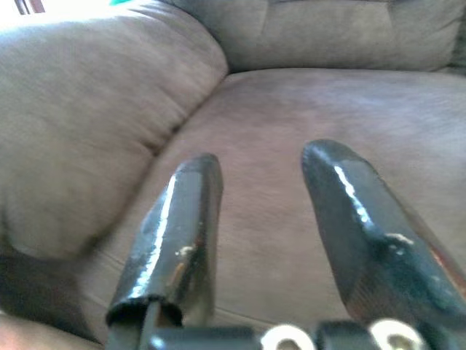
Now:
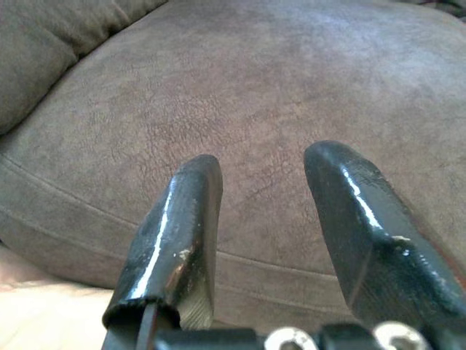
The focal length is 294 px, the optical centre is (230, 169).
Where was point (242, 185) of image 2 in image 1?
[325, 267]
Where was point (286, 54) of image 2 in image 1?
[337, 138]
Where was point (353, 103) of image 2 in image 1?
[412, 180]
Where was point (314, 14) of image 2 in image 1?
[350, 96]
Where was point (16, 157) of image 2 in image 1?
[115, 253]
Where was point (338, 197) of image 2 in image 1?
on the gripper
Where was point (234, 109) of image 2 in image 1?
[304, 194]
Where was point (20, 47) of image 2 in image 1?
[119, 158]
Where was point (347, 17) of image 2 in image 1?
[379, 96]
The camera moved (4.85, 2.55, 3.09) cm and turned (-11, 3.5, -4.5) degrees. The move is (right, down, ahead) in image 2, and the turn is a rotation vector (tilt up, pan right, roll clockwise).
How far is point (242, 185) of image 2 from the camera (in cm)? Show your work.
Same point in image 1: (325, 267)
Lens distortion: small
Corrected for the turn = (325, 267) rotated by (11, -3.5, 4.5) degrees = (296, 212)
Parallax in x = 296 - 242 = 54 px
Pixels from centre = 296 - 230 = 66 px
Depth = (focal length · move right - pixels from centre · move ahead) / parallax = (294 · 4.85 - 66 · 3.09) / 54 = (1425.9 - 203.94) / 54 = 1221.96 / 54 = 22.6 cm
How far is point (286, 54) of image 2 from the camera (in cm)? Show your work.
Same point in image 1: (337, 138)
Lens distortion: small
Corrected for the turn = (337, 138) rotated by (11, -3.5, 4.5) degrees = (325, 88)
Parallax in x = 325 - 286 = 39 px
Pixels from centre = 325 - 230 = 95 px
Depth = (focal length · move right - pixels from centre · move ahead) / parallax = (294 · 4.85 - 95 · 3.09) / 39 = (1425.9 - 293.55) / 39 = 1132.35 / 39 = 29.0 cm
